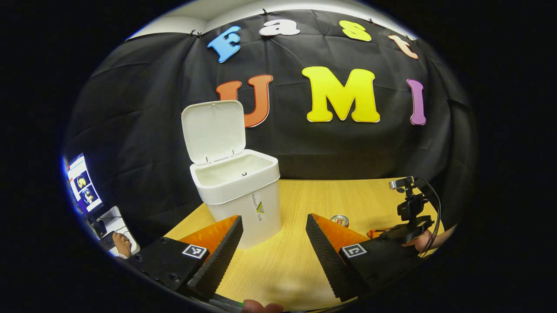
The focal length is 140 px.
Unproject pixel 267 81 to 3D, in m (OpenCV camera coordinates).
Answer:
(-0.045, -0.415, 0.545)

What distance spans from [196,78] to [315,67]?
0.66 metres

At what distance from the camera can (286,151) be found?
654mm

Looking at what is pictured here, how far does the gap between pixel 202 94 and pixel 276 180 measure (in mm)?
696

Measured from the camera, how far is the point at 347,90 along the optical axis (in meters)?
0.47

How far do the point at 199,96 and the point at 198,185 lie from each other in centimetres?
66.9

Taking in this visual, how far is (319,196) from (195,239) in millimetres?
571

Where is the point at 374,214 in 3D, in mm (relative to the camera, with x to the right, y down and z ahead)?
(388, 244, 417)

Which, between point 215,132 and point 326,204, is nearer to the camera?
point 215,132

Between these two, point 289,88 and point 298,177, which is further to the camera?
point 298,177

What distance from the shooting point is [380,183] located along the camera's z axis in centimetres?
58.9

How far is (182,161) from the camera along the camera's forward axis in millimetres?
697

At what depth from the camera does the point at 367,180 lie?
0.64 metres

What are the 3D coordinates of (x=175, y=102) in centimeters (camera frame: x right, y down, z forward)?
(-60.4, -39.0, 59.0)

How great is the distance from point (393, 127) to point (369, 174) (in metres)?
0.31

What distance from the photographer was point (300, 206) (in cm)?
53.2

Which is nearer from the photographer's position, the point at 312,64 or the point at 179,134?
the point at 312,64

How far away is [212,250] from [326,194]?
0.59 metres

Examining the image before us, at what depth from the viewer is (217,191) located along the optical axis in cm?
23.3

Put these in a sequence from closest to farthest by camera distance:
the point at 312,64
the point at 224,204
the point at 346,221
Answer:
the point at 224,204, the point at 346,221, the point at 312,64

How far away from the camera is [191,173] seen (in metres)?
0.29

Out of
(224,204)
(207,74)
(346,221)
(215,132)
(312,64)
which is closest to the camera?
(224,204)

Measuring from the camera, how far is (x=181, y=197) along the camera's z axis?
2.300 ft
